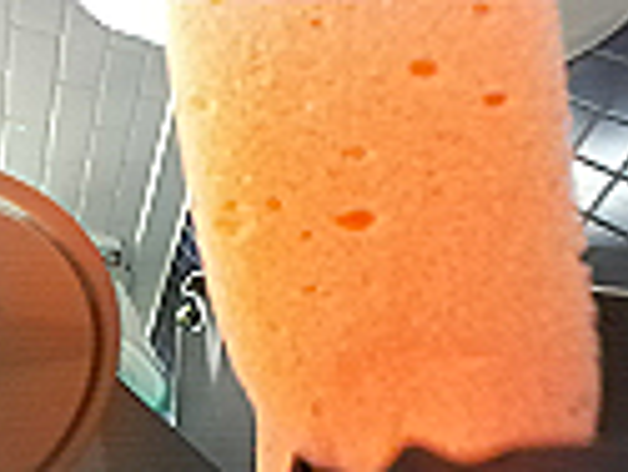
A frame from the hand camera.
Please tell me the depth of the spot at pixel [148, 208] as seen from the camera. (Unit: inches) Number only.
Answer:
38.4
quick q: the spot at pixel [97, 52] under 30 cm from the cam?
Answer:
No.
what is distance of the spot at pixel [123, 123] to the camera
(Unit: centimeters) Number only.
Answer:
87.0
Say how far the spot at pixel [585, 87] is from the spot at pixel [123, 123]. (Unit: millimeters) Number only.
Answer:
781
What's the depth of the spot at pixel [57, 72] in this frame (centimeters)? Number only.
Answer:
75.7
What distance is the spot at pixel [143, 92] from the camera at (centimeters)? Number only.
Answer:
86.9
